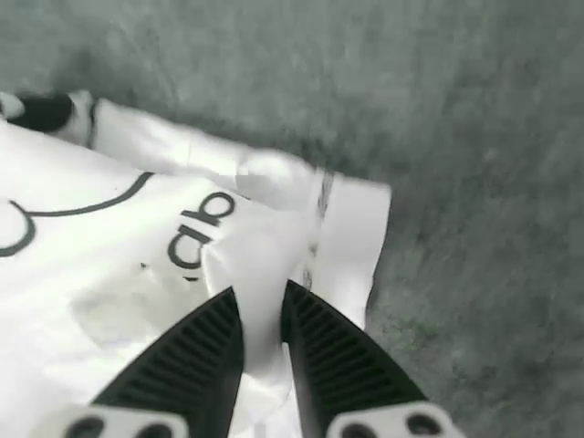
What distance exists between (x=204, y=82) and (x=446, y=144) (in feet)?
0.321

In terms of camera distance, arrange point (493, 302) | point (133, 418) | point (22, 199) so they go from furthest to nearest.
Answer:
point (493, 302) → point (22, 199) → point (133, 418)

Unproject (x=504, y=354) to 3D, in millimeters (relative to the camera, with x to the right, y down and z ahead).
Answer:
(86, 57, 174)

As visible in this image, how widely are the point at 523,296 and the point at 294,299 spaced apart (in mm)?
108

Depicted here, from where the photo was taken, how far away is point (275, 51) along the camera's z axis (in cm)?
15.8

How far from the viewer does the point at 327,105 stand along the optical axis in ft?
0.528

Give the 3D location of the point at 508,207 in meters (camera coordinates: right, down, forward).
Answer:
(0.084, -0.005, 0.166)

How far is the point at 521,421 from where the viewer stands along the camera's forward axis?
178mm

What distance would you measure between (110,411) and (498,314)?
0.153 meters

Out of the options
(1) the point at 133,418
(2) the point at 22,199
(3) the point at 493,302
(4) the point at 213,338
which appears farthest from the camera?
(3) the point at 493,302

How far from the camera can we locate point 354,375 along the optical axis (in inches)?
3.49

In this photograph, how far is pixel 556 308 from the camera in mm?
172

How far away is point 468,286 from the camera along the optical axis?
171mm

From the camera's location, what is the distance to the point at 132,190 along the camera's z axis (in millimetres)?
148

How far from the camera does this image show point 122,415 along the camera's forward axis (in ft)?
0.238

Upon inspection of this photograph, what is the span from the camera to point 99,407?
74 mm

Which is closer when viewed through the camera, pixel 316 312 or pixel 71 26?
pixel 316 312

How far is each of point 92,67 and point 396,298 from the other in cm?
15.1

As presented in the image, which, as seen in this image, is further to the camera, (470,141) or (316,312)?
(470,141)

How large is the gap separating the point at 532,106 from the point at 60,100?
0.180m

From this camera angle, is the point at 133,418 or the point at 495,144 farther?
the point at 495,144

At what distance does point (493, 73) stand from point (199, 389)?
151mm

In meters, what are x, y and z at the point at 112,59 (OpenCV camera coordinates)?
(-0.072, -0.061, 0.158)
